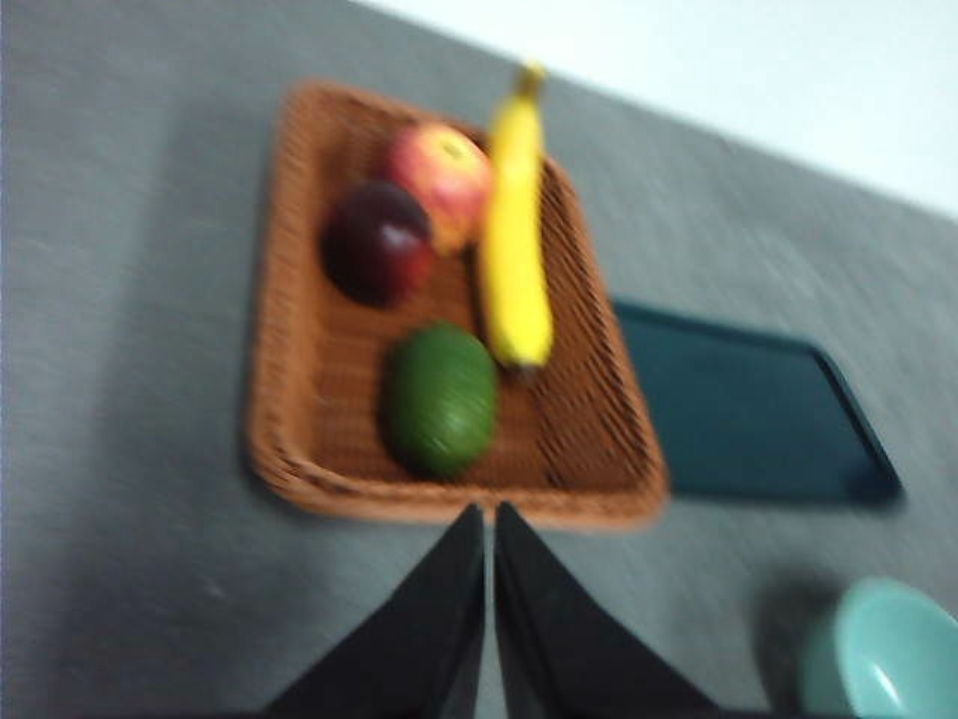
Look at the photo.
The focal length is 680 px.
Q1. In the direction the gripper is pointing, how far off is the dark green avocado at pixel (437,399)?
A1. roughly 18.1 centimeters

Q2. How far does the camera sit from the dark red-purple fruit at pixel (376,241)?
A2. roughly 35.6 centimeters

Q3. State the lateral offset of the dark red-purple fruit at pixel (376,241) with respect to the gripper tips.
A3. 6.1 centimeters to the left

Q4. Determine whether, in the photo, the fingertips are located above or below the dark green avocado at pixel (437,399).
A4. below

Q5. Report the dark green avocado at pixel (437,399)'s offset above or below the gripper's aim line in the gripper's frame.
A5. 5.5 centimeters down

